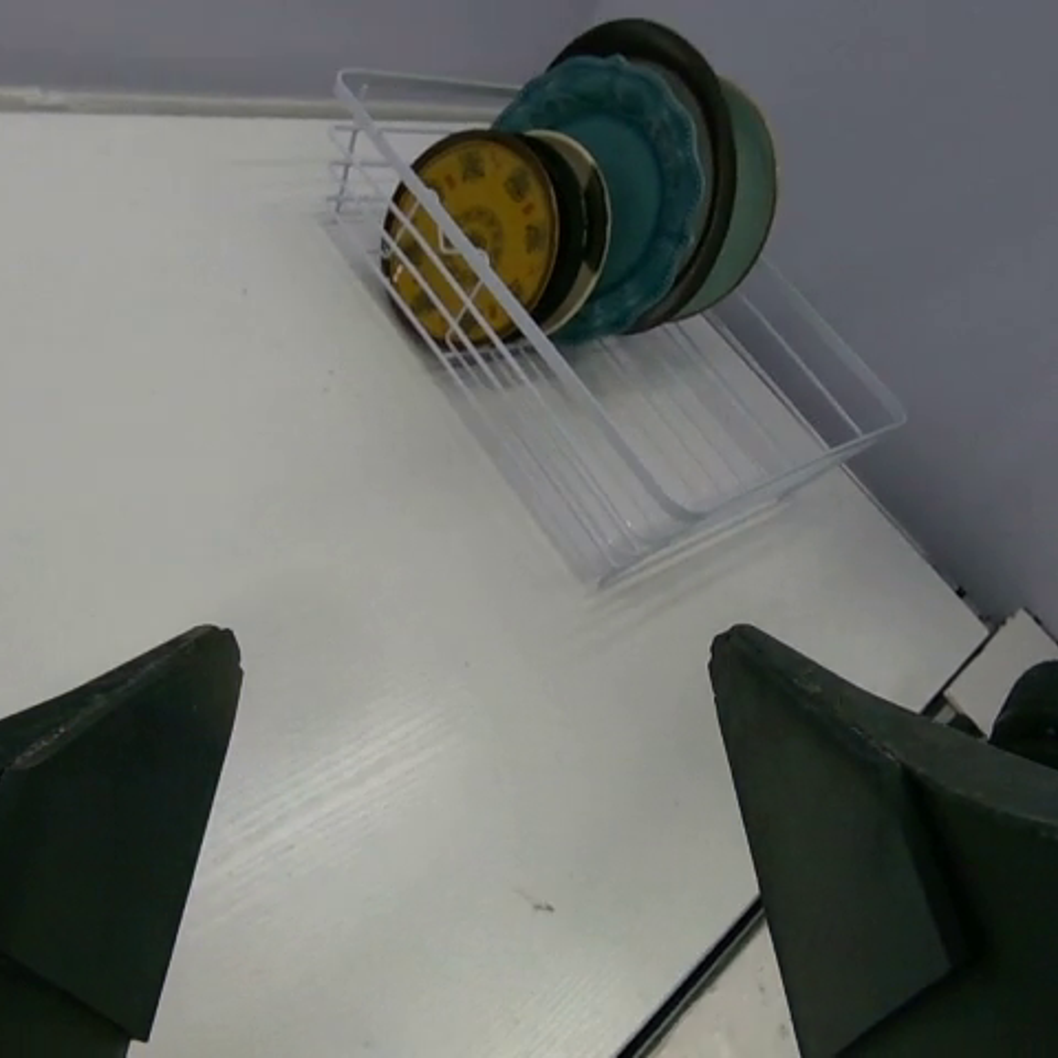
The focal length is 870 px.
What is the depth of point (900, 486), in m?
0.839
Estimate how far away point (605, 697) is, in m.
0.523
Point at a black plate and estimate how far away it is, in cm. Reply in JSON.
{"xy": [638, 38], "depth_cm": 58.9}
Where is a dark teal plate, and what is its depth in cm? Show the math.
Pixel: (618, 109)
Opposite edges: (574, 58), (648, 307)
Span in pixels = sqrt((648 - 574)**2 + (307 - 58)**2) = 260 px
Actual span ~ 18.6 cm
Distance = focal length * actual span / span in pixels = 870 * 18.6 / 260 = 62.2 cm
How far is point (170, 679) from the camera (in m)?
0.121
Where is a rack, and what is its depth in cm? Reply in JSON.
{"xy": [695, 391], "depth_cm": 77.0}
